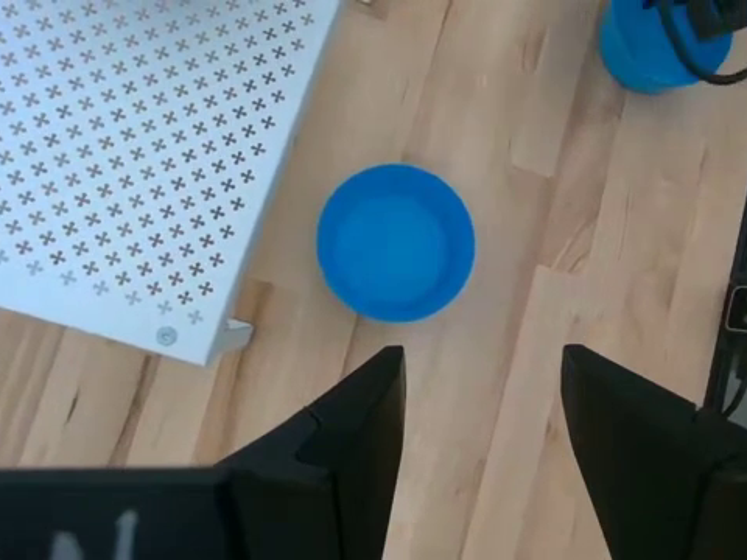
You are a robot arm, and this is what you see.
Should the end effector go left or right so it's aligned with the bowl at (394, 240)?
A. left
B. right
A.
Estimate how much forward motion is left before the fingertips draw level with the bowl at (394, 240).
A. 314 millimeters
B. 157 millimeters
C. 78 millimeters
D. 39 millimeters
A.
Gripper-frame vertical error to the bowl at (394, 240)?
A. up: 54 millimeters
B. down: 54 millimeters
B.
